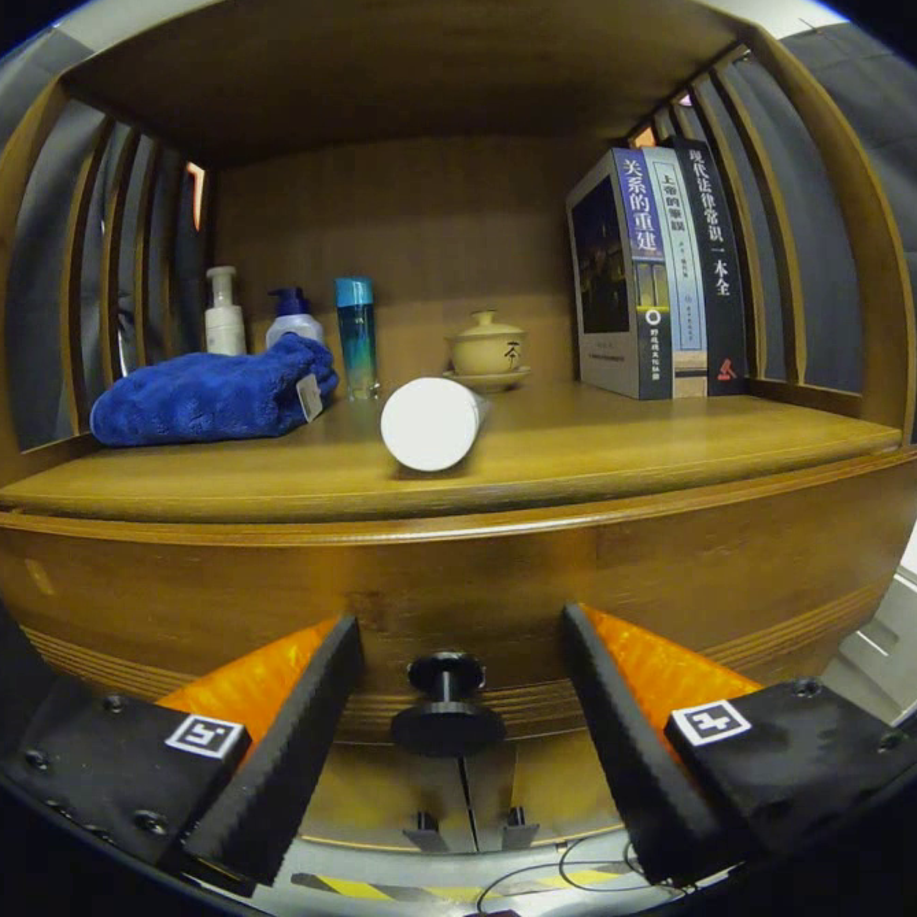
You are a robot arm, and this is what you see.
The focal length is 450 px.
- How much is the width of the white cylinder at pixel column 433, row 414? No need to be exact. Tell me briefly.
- Approximately 38 mm.
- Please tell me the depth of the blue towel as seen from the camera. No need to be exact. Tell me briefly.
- 272 mm from the camera.
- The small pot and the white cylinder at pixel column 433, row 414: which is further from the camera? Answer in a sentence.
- The small pot is deeper.
